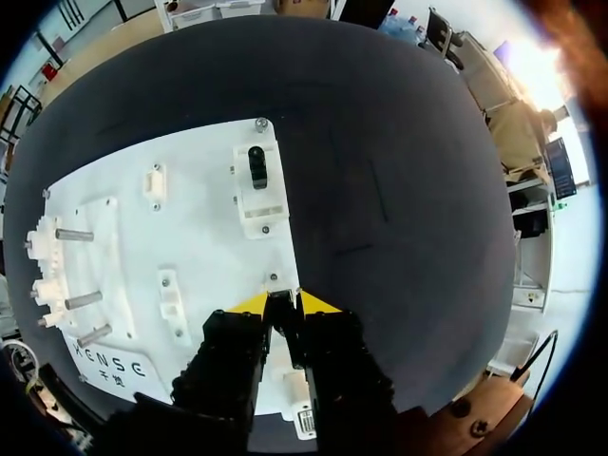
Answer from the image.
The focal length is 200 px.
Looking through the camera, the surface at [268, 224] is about 13.1 centimetres away.
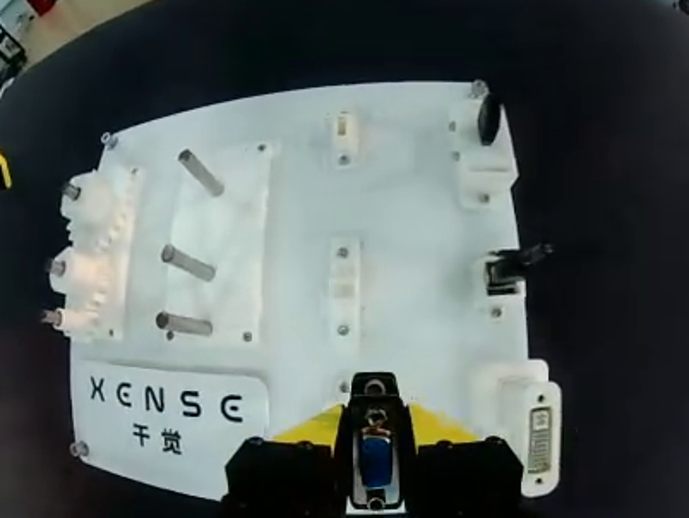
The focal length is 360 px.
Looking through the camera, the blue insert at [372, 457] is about 8.7 centimetres away.
